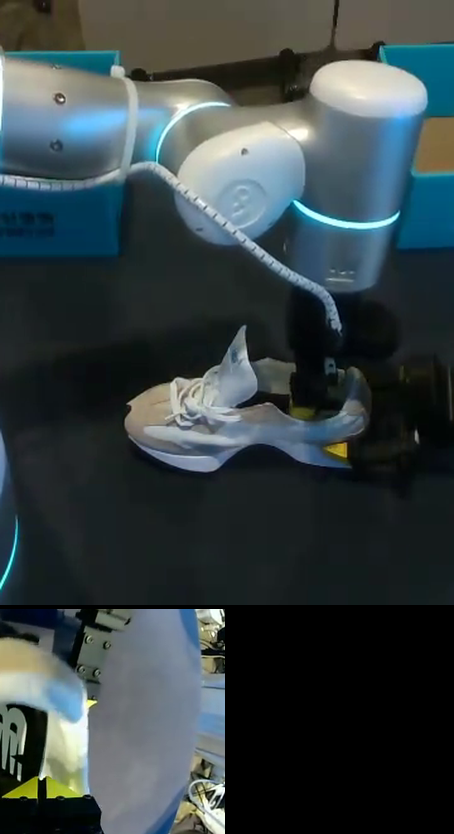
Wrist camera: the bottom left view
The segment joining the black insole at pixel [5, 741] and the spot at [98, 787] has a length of 0.14 m.
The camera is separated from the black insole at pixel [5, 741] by 0.11 m.
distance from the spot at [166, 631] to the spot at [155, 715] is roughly 0.13 m
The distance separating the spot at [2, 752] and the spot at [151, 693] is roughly 0.19 m.
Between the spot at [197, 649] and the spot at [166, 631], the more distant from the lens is the spot at [197, 649].
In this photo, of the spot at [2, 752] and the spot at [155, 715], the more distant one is the spot at [155, 715].
